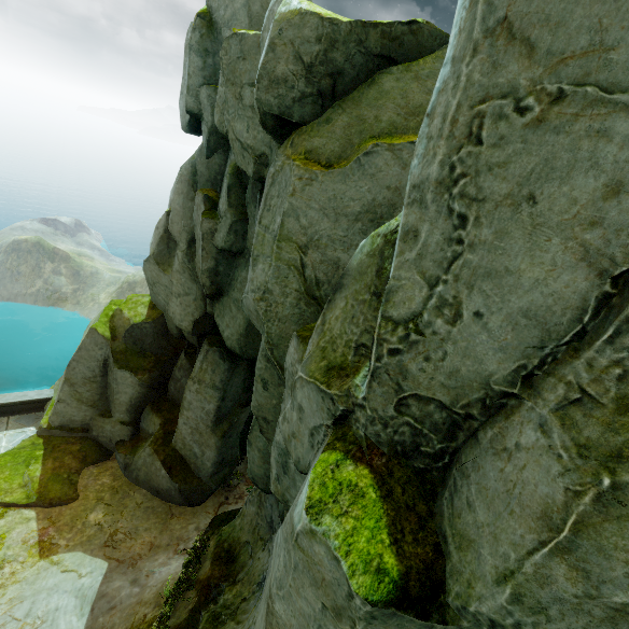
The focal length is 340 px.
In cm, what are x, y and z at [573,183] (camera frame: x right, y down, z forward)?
(132, -67, 174)

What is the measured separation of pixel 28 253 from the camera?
45.0 m

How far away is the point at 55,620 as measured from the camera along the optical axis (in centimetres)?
1032

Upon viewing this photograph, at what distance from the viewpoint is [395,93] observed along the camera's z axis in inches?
205

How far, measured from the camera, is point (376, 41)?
5.18m

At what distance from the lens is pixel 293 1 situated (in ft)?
16.6

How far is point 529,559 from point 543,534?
0.14m

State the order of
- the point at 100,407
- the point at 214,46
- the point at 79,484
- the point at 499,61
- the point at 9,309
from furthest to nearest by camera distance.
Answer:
the point at 9,309, the point at 100,407, the point at 79,484, the point at 214,46, the point at 499,61

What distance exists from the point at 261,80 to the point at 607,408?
5833 millimetres

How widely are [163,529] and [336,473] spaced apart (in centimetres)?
1437

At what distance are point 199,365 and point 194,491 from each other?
5.27m

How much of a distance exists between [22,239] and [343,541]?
5878 centimetres

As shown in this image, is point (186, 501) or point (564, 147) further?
point (186, 501)

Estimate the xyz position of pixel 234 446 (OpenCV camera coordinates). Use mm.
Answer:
(-3421, 5666, 14819)

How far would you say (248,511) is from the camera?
29.8 ft

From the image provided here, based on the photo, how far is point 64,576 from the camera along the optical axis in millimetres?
11304

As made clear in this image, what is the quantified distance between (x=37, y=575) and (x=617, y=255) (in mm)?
16520

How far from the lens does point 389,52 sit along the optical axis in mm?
5291

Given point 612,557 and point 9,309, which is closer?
point 612,557

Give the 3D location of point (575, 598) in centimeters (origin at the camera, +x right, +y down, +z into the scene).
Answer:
(116, 126, 151)

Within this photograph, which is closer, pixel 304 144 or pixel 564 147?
pixel 564 147

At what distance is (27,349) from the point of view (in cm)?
4001

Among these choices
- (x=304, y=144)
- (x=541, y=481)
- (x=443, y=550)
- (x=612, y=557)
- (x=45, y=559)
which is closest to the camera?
(x=612, y=557)
